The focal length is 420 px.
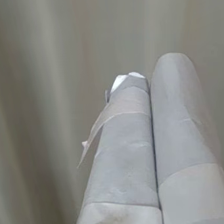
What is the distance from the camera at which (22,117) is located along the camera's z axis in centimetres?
79.6

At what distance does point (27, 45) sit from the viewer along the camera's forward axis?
689 mm

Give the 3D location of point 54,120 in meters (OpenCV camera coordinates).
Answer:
(-0.105, 0.015, 0.774)

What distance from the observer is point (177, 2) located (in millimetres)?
608

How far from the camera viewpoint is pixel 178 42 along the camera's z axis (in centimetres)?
65.1

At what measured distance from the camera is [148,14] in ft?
2.029

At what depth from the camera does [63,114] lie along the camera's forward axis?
75.2 centimetres

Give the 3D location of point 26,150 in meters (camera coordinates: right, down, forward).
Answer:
(-0.173, 0.077, 0.863)

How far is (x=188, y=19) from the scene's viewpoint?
25.42 inches

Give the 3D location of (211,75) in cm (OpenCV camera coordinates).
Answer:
(17.2, -6.4, 72.7)

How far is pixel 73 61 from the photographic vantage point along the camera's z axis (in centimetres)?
68.3

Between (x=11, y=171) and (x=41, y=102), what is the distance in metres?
0.169

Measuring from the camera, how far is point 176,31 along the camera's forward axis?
63.7cm

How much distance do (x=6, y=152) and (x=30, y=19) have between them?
0.275 metres
